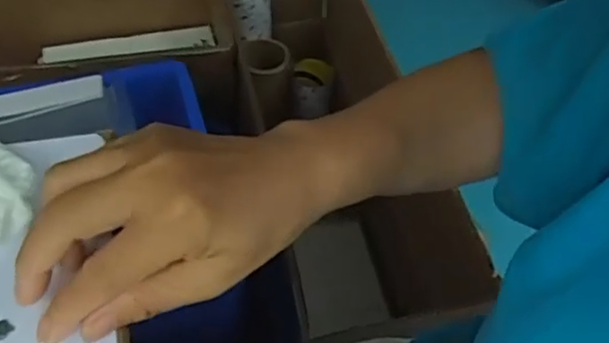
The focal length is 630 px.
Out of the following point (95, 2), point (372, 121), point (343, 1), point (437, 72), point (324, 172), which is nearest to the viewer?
point (324, 172)

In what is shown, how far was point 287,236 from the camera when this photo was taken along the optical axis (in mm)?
293

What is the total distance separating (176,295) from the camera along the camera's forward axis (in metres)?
0.277

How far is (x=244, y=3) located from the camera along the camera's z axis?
1082 millimetres

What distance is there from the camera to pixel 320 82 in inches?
49.83

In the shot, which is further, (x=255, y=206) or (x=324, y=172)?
(x=324, y=172)

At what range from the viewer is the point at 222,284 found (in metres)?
0.283

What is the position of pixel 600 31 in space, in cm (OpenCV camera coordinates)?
(13.1, -6.2, 28.6)

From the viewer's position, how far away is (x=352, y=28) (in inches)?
50.15

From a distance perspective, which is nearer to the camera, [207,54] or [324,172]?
[324,172]

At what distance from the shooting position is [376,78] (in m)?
1.349

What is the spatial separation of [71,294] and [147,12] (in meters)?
0.886

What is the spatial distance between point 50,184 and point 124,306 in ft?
0.205

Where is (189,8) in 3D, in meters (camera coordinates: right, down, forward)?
(-0.200, -0.284, 1.076)

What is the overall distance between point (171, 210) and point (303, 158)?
0.080 metres

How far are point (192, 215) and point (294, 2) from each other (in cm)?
100.1

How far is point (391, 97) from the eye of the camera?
0.364 meters

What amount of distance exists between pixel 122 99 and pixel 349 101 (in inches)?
25.65

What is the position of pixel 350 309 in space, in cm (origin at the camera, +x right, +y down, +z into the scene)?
(7.3, 22.0, 101.5)

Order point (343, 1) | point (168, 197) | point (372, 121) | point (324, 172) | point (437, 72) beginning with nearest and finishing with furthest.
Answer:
point (168, 197)
point (324, 172)
point (372, 121)
point (437, 72)
point (343, 1)

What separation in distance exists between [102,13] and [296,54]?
41.0cm

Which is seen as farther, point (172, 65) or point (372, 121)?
point (172, 65)

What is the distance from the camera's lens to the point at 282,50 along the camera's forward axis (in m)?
1.124
